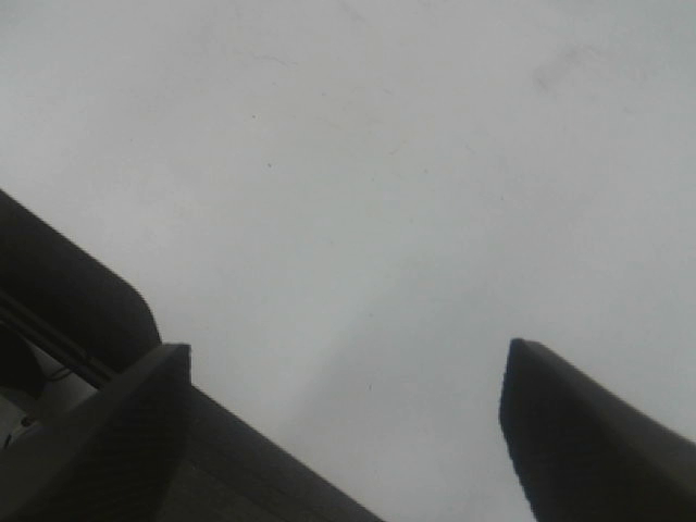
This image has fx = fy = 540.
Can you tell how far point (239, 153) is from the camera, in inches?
13 in
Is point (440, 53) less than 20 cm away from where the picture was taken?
no
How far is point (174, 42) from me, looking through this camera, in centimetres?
34 cm
